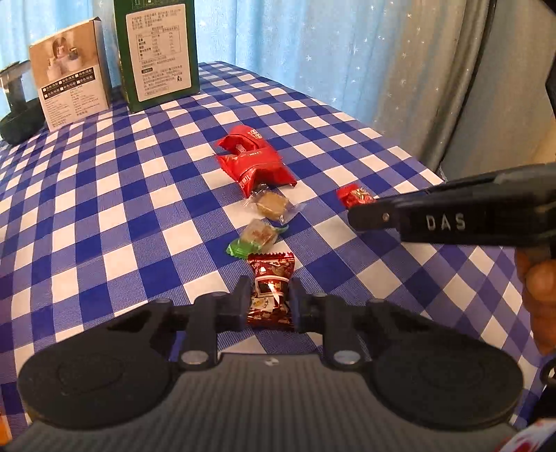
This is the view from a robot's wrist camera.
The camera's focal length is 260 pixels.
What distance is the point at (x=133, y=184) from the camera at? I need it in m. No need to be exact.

0.24

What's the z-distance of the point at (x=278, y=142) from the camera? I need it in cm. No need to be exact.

30

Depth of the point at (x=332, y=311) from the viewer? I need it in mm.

87

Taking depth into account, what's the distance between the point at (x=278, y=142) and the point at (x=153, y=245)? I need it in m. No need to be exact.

0.19

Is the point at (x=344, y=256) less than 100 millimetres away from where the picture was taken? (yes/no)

No

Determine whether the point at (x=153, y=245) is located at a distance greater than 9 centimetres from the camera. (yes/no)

Yes

